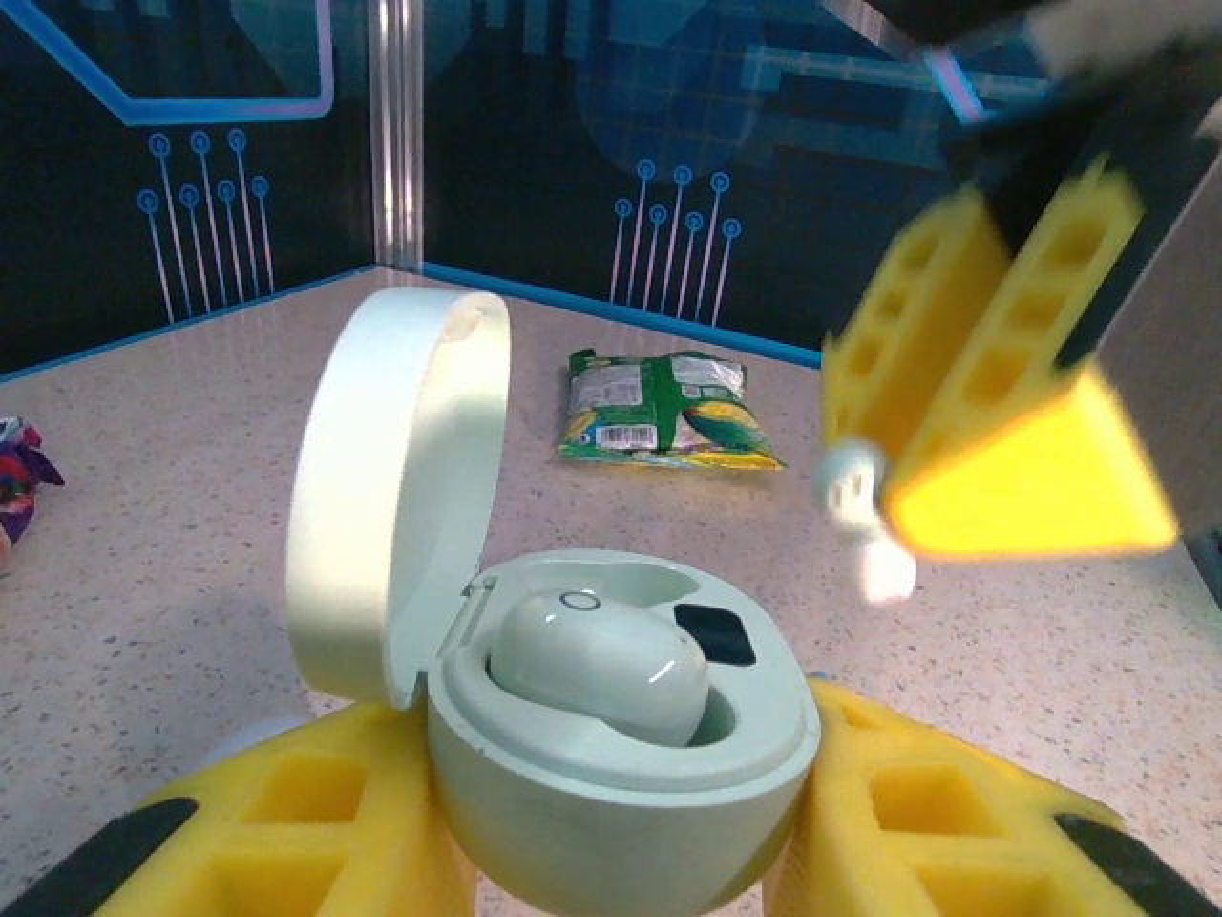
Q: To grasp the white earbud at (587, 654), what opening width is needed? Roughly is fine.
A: About 1 cm
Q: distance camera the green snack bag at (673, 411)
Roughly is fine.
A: About 46 cm
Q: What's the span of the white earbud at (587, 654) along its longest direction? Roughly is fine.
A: About 2 cm
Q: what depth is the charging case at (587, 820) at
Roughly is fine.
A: About 6 cm
